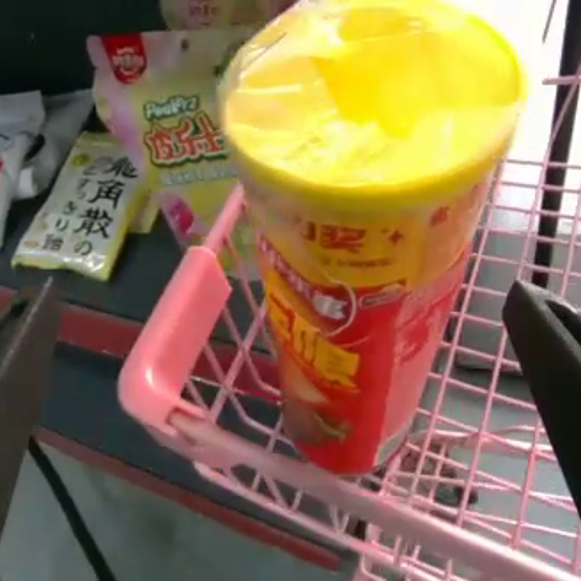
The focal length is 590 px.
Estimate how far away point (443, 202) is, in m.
0.127
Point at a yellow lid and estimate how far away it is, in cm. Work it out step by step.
Location: (372, 87)
Edge pixels: (224, 106), (519, 106)
Size in pixels = 519 - 224 = 295 px
Physical size ≈ 6.4 cm
Distance from the camera = focal length * physical size / size in pixels = 590 * 6.4 / 295 = 12.8 cm
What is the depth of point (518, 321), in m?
0.120
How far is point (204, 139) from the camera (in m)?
0.433
